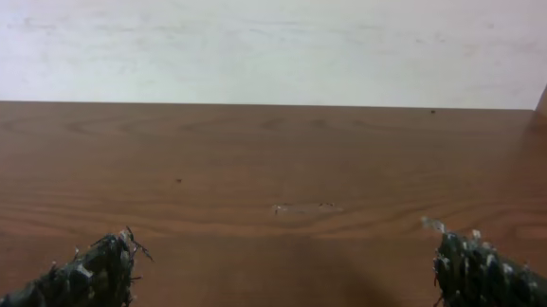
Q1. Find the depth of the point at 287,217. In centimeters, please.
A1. 34.7

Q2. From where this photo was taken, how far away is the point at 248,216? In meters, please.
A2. 0.348

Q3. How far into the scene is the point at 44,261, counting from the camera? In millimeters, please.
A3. 291

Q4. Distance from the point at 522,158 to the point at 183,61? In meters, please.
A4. 0.586

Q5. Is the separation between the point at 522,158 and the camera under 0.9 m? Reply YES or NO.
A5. YES

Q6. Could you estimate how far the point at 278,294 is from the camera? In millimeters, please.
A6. 267

